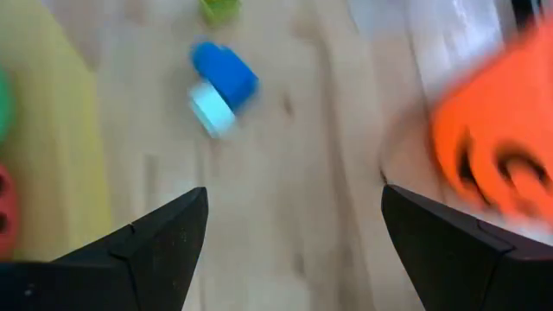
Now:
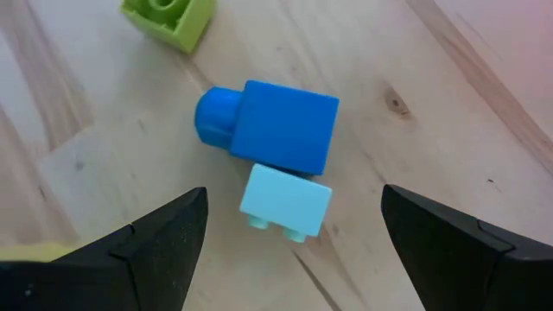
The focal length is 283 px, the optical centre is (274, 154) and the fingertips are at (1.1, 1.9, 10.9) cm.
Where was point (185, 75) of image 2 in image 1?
[203, 34]
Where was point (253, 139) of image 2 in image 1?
[212, 70]
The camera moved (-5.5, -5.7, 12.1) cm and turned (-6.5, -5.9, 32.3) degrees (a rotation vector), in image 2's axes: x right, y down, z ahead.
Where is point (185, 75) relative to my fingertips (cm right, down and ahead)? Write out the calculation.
In image 1: (203, 34)
Lens distortion: small
With the camera's turn undone = (203, 34) rotated by (6.5, 5.9, -32.3) degrees = (167, 51)
Shift in y = 51 - 75 = -24 px
Pixels from centre = 51 - 154 = -103 px
Depth = (focal length * move down - pixels from centre * move ahead) / shift = (283 * (-5.7) - (-103) * 12.1) / (-24) = (-1613.1 - (-1246.3)) / (-24) = -366.8 / (-24) = 15.3 cm
Right of the camera = (x - centre x) * depth / focal length = (185 - 274) * 15.3 / 283 = -4.8 cm
Down from the camera = (y - centre y) * depth / focal length = (75 - 154) * 15.3 / 283 = -4.3 cm
From the fingertips = (right, down, depth) - fingertips = (-4.8, -4.3, 15.3) - (1.1, 1.9, 10.9) = (-5.9, -6.2, 4.4) cm
Between the fingers? no
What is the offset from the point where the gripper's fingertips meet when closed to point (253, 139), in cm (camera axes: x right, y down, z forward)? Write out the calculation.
In image 1: (212, 70)
Lens distortion: small
With the camera's turn undone = (212, 70) rotated by (6.5, 5.9, -32.3) degrees = (195, 77)
Shift in y = 77 - 139 = -62 px
Pixels from centre = 77 - 154 = -77 px
Depth = (focal length * move down - pixels from centre * move ahead) / shift = (283 * (-5.7) - (-77) * 12.1) / (-62) = (-1613.1 - (-931.7)) / (-62) = -681.4 / (-62) = 11.0 cm
Right of the camera = (x - centre x) * depth / focal length = (253 - 274) * 11.0 / 283 = -0.8 cm
Down from the camera = (y - centre y) * depth / focal length = (139 - 154) * 11.0 / 283 = -0.6 cm
From the fingertips = (right, down, depth) - fingertips = (-0.8, -0.6, 11.0) - (1.1, 1.9, 10.9) = (-1.9, -2.5, 0.1) cm
Between the fingers? no
